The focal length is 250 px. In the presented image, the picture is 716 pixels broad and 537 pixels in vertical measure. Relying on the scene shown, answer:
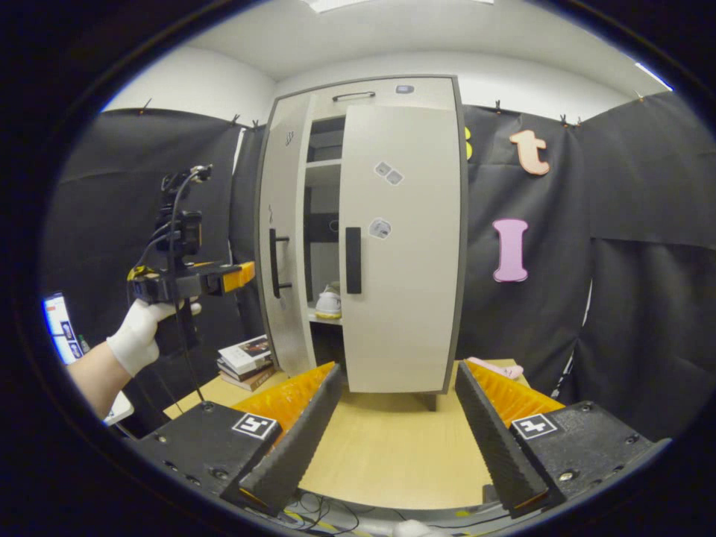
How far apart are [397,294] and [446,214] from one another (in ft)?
0.75

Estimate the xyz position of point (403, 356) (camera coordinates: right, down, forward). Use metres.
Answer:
(0.108, 0.250, 0.550)

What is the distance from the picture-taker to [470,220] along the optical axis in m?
0.96

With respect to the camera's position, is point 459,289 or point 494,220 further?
point 494,220

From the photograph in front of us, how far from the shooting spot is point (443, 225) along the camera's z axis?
1.584 feet

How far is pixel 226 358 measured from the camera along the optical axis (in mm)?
726

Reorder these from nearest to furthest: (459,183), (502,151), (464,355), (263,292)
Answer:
(459,183), (263,292), (502,151), (464,355)

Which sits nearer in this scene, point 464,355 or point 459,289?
point 459,289

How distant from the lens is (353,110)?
0.47 metres

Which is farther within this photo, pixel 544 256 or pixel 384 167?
pixel 544 256

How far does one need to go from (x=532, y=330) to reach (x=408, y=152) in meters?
1.10

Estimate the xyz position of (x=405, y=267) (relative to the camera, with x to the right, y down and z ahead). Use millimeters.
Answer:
(103, -3, 513)

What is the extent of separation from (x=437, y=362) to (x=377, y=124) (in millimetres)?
676

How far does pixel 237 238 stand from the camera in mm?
1214

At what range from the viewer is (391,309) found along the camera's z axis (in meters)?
0.53

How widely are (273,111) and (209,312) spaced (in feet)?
3.60

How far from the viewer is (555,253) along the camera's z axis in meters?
0.84

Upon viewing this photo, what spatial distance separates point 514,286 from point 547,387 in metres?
0.83

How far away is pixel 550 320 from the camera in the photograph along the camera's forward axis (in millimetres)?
891

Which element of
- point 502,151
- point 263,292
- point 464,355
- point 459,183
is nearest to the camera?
point 459,183

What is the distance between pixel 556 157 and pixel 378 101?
0.95 m

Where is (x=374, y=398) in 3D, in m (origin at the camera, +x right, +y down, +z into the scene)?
(0.038, 0.473, 0.664)

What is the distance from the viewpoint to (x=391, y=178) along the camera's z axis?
1.587ft
